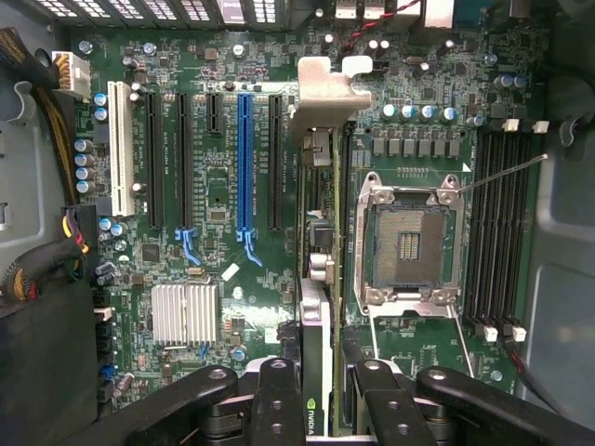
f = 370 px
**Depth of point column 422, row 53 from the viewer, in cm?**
24.6

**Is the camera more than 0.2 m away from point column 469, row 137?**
Yes.

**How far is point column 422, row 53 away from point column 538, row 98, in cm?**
8.8

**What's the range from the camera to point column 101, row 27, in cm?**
23.7

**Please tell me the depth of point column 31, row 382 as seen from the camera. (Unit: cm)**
18.0

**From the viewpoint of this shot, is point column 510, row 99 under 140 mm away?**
No.

